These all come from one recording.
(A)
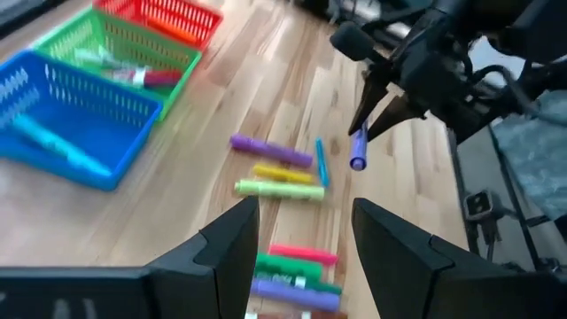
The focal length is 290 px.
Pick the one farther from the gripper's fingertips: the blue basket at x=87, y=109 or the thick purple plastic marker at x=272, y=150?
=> blue basket
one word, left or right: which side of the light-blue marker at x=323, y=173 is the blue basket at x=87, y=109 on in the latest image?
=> left
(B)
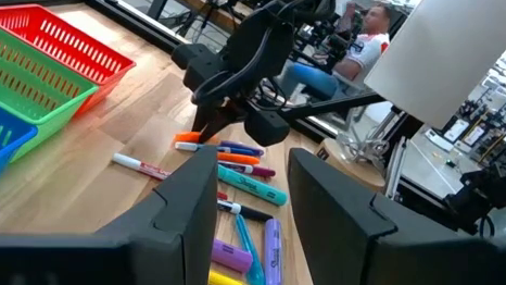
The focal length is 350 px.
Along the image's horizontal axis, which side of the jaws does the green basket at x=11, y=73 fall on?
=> left
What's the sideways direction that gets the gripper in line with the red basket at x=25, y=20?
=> left
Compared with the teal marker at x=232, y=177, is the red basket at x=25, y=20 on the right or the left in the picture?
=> left
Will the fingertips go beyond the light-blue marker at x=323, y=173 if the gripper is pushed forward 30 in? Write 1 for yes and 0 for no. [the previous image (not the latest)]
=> 1
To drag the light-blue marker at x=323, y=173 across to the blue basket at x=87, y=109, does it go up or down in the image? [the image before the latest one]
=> up
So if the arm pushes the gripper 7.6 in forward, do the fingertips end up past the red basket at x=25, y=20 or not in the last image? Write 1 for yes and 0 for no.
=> 0
